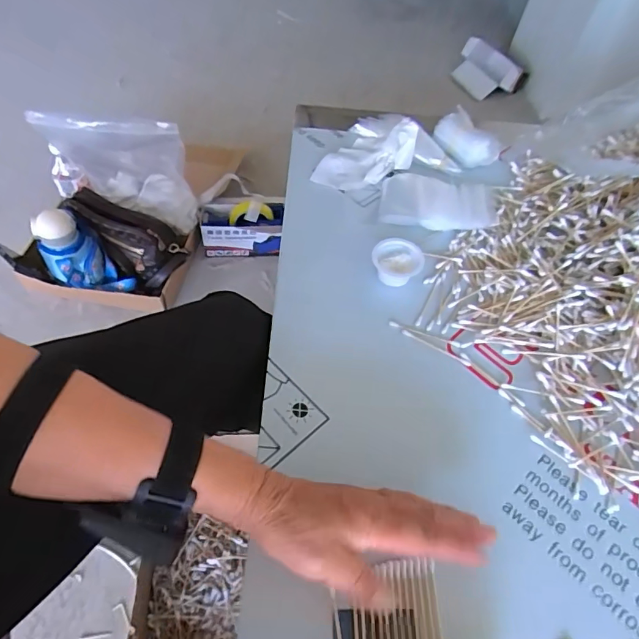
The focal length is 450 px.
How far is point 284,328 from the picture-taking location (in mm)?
463

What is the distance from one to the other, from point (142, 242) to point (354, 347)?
63.1 centimetres

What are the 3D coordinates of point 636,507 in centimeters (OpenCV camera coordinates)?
(26.0, 15.4, 37.3)

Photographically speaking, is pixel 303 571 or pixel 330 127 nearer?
pixel 303 571

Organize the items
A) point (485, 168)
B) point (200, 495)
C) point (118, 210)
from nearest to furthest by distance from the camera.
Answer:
point (200, 495), point (485, 168), point (118, 210)

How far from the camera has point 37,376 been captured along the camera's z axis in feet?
1.451

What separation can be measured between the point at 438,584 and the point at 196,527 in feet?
1.491

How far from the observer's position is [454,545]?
0.952 ft

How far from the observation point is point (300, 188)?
0.575 meters

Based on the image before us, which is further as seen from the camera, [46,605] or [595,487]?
[46,605]

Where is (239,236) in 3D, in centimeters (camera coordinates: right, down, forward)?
(-18.6, -19.2, 104.9)

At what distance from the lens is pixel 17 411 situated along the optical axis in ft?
1.436

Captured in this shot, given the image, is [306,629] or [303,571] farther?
[306,629]

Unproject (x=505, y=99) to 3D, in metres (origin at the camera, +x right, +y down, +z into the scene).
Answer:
(0.637, -0.755, 1.558)

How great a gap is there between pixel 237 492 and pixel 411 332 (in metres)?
0.245

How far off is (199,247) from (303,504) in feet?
2.875

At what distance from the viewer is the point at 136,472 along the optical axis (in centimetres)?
26.6

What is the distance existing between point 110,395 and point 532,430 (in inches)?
13.62

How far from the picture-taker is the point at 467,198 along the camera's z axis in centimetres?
55.0

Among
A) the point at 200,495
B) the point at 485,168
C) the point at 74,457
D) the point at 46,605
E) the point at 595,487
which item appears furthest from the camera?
the point at 46,605

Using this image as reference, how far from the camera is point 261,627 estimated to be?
2.084 ft

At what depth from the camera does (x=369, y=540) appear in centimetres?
28.1

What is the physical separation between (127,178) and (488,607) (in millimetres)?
1031
